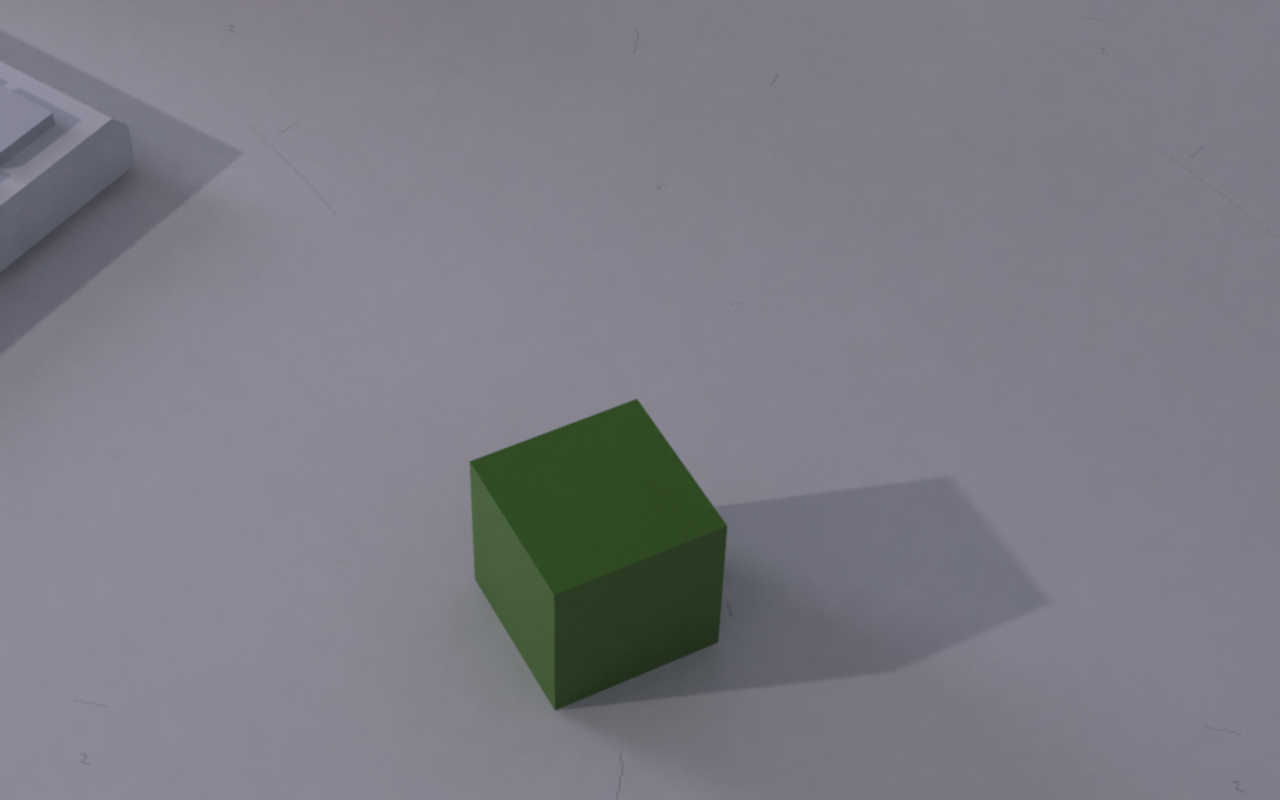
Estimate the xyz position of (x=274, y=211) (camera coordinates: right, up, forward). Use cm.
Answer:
(-7.0, 3.6, 46.4)

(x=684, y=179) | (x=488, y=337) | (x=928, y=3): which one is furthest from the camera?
(x=928, y=3)

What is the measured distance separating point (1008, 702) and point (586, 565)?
7.5 centimetres

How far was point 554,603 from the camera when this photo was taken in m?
0.37

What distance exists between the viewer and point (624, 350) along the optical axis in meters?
0.44

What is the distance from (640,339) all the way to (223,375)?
76mm

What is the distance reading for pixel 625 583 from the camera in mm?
372

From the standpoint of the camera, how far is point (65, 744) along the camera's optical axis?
1.249 feet

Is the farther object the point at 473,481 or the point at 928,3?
the point at 928,3

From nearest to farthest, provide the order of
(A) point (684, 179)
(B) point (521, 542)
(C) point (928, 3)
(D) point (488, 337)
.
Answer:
1. (B) point (521, 542)
2. (D) point (488, 337)
3. (A) point (684, 179)
4. (C) point (928, 3)

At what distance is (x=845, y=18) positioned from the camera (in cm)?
50.8

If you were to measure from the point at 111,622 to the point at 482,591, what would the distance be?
6.1cm

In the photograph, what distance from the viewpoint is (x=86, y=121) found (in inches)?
18.09

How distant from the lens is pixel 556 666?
1.242ft

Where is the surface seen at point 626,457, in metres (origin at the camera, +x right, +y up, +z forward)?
(-0.002, -0.009, 0.384)

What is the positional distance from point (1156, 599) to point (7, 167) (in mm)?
223

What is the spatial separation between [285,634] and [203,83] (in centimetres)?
14.2

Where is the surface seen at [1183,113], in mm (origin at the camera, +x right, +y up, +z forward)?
(110, 58, 490)

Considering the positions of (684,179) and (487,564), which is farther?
(684,179)

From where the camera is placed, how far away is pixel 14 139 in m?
0.45

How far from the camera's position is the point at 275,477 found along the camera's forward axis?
1.374ft

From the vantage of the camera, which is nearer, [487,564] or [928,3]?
[487,564]

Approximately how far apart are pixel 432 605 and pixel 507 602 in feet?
0.05
